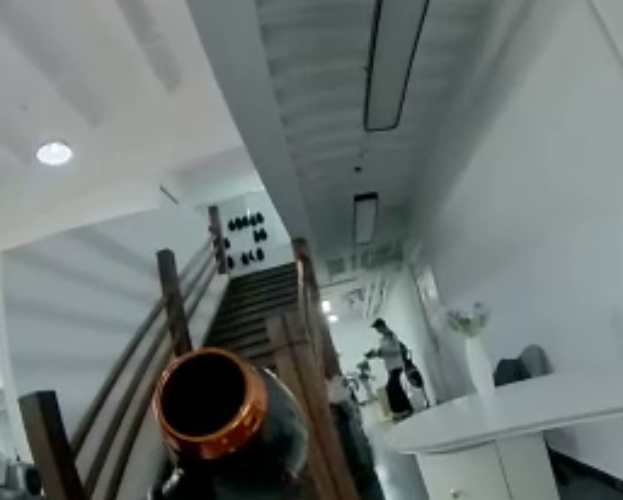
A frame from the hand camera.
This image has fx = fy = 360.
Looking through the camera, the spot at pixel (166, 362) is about 348 cm away.
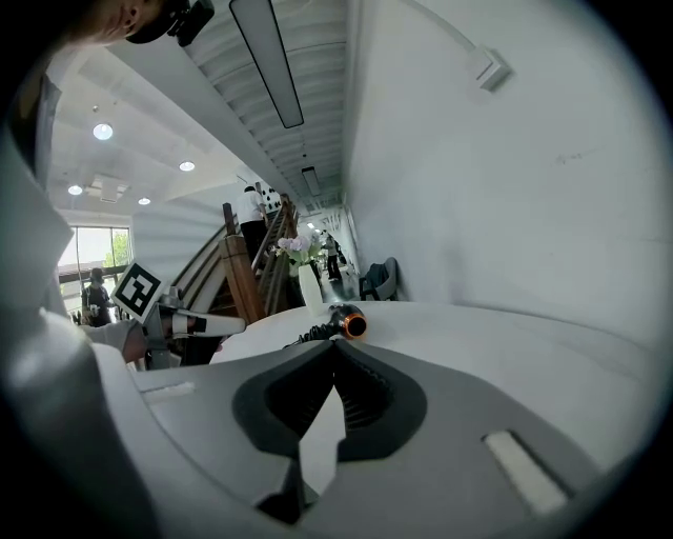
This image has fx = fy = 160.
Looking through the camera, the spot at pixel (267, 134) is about 155 cm away.
